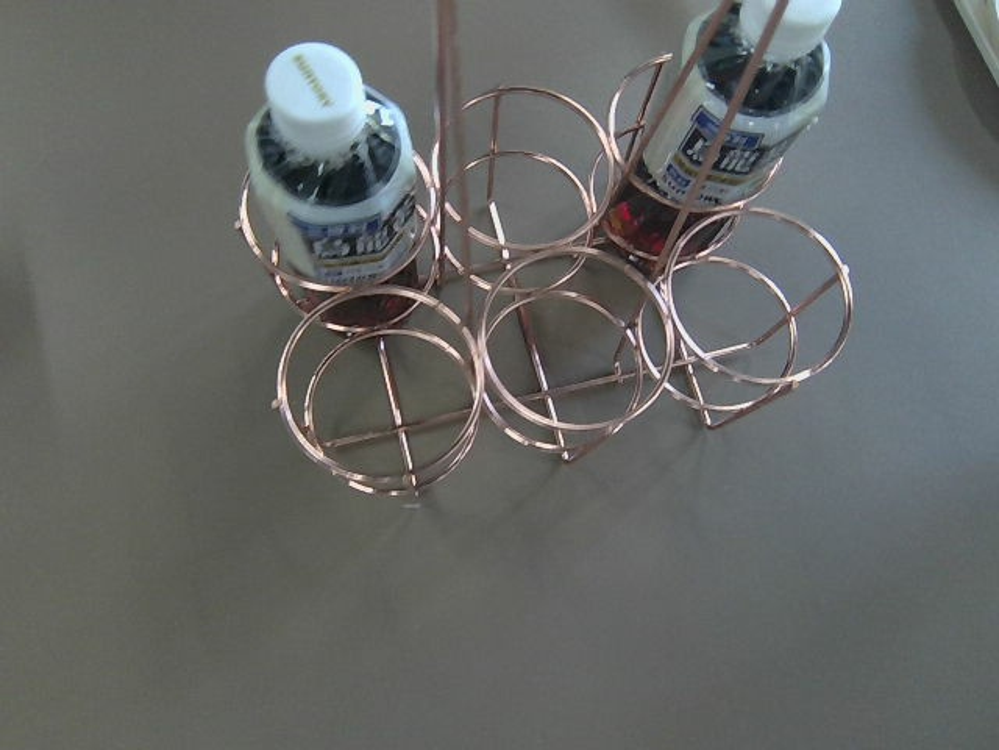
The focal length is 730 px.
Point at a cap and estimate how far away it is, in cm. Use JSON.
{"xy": [314, 86], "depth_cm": 22.7}
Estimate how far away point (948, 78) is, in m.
0.504
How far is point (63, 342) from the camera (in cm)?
41.8
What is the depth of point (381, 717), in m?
0.376
